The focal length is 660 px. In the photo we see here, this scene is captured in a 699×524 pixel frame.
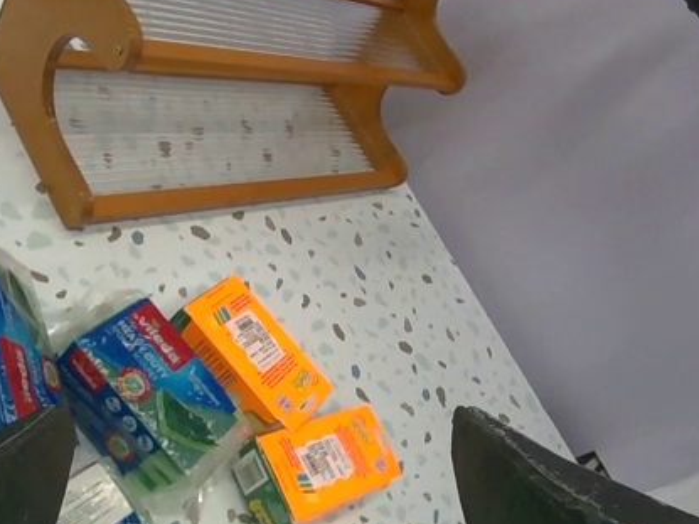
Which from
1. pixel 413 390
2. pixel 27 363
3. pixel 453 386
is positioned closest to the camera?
pixel 27 363

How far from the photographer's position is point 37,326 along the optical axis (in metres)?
0.401

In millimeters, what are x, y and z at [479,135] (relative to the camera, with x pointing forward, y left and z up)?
(917, -173, 169)

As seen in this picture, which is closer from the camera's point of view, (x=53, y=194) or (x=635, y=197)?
(x=53, y=194)

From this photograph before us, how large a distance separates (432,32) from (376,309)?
35.0cm

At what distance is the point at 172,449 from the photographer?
40.9 centimetres

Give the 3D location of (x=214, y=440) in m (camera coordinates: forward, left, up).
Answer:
(0.437, 0.092, -0.122)

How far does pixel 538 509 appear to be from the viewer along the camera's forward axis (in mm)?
98

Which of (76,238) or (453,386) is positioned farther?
(453,386)

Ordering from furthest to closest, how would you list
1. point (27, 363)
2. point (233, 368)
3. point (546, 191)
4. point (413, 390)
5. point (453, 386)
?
point (546, 191)
point (453, 386)
point (413, 390)
point (233, 368)
point (27, 363)

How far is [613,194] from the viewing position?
0.822m

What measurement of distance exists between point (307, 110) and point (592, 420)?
1.807 ft

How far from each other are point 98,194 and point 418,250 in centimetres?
43.9

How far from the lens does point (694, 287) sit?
0.782m

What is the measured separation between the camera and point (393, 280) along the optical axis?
79.9 centimetres

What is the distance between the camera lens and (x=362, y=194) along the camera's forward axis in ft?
2.824

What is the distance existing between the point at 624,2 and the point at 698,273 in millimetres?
320

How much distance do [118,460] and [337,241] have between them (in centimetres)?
40.0

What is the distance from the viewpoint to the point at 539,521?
0.098m

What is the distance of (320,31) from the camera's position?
2.308ft

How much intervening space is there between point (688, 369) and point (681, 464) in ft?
0.392

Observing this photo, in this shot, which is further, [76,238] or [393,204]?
[393,204]

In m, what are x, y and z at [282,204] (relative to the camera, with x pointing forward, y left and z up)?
(0.738, 0.076, 0.063)
